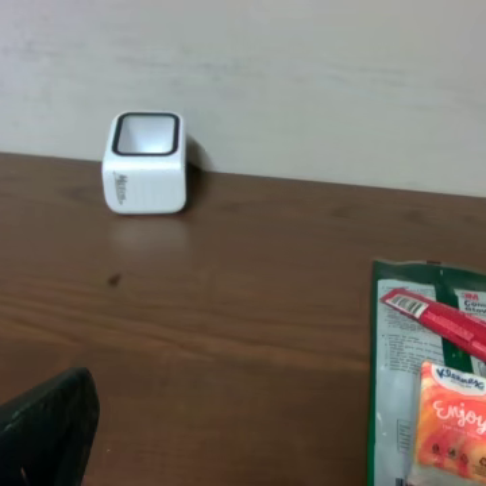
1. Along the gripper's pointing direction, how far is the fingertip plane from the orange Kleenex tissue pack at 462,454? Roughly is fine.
~9 centimeters
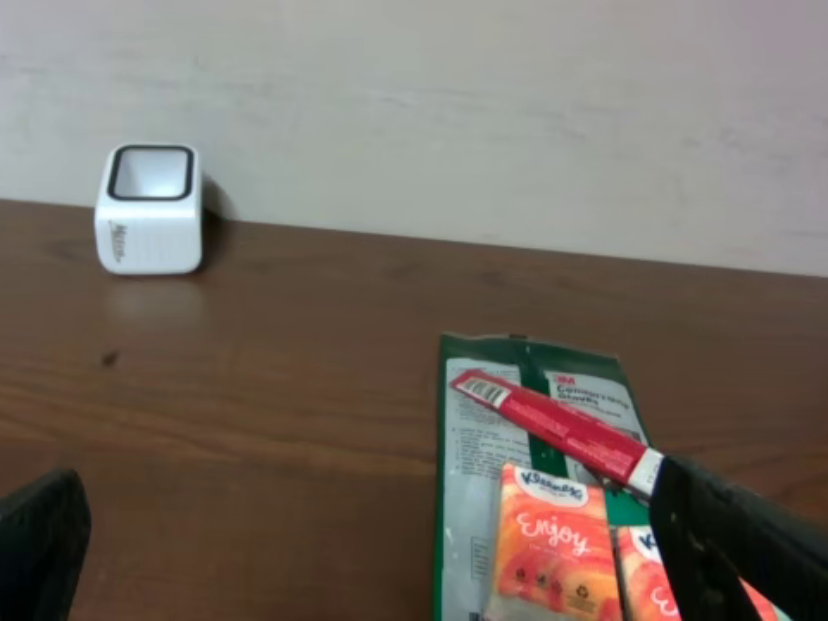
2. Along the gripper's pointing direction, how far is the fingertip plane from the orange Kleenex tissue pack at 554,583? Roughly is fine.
~9 centimeters
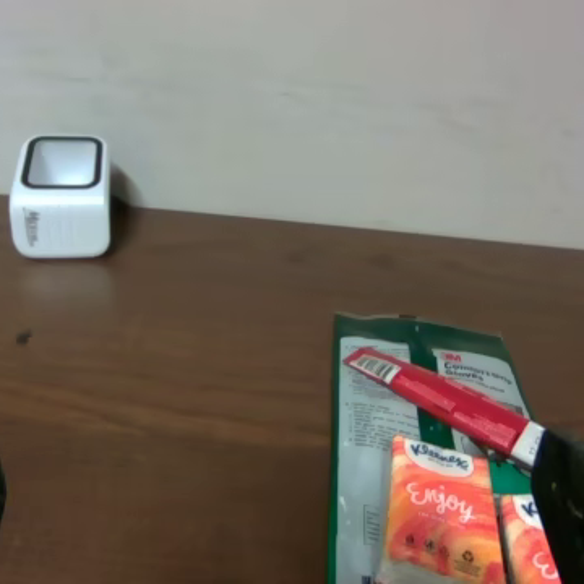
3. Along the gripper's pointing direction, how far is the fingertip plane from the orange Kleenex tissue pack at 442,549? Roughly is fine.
~9 centimeters
